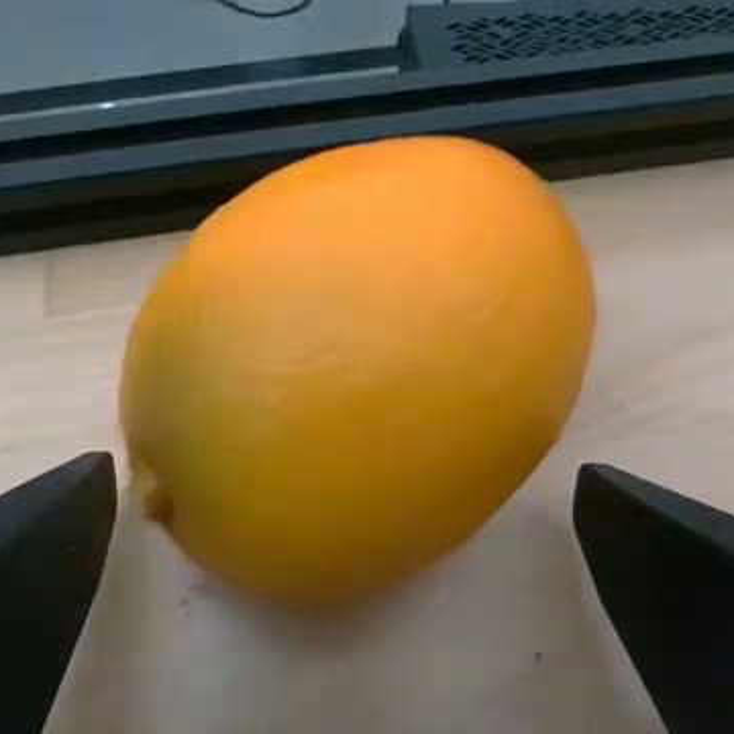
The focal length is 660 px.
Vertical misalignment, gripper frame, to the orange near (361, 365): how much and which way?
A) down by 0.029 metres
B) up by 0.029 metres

B

